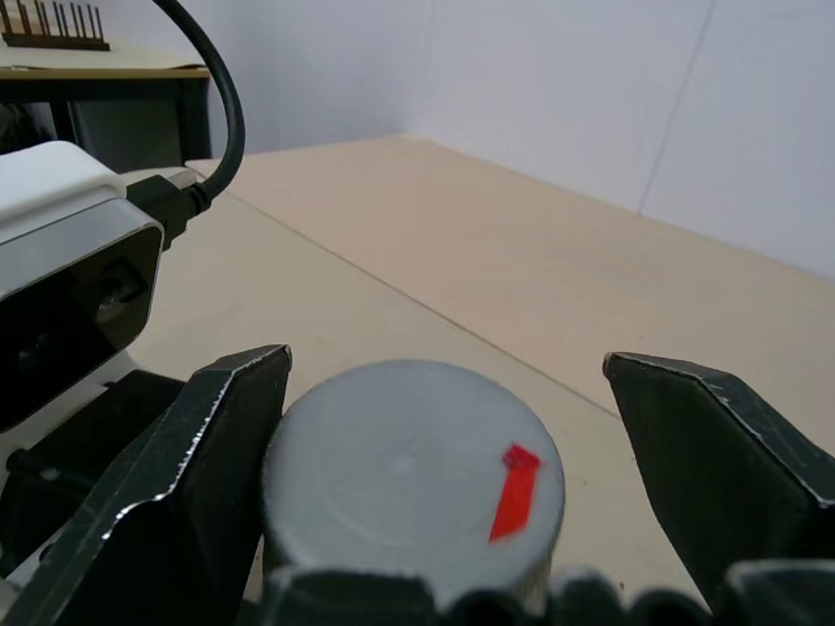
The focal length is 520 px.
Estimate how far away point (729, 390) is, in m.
0.070
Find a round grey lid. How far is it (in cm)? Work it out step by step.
Pixel: (386, 475)
Edge pixels: (274, 436), (561, 518)
Apparent span = sqrt((561 - 274)^2 + (518 - 436)^2) = 298 px
Physical span: about 4.5 cm
Depth = focal length * physical span / apparent span = 520 * 4.5 / 298 = 7.9 cm
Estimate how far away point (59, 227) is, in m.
0.102
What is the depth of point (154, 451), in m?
0.061
